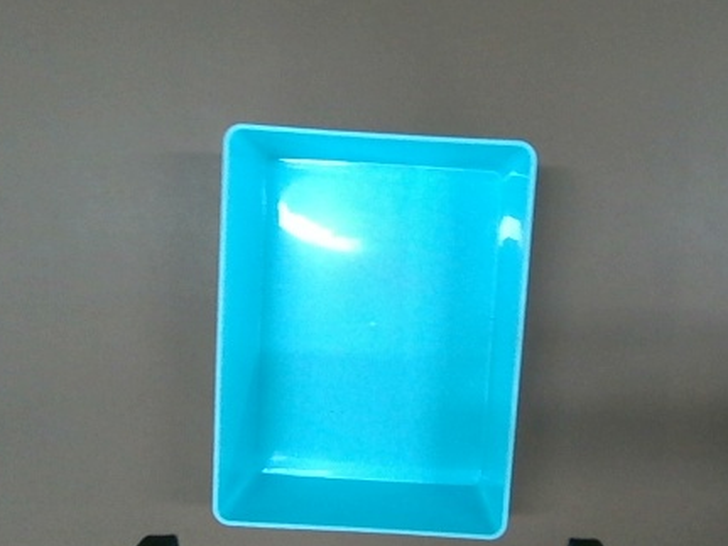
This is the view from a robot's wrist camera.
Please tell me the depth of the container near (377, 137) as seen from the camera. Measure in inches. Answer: 20.2 inches
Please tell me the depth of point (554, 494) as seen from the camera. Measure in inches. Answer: 23.8 inches
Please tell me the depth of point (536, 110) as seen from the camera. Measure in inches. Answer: 23.8 inches
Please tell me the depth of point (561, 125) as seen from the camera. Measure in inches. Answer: 23.7 inches
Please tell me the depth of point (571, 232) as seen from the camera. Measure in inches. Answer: 23.7 inches
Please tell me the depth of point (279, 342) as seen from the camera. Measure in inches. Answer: 24.5 inches
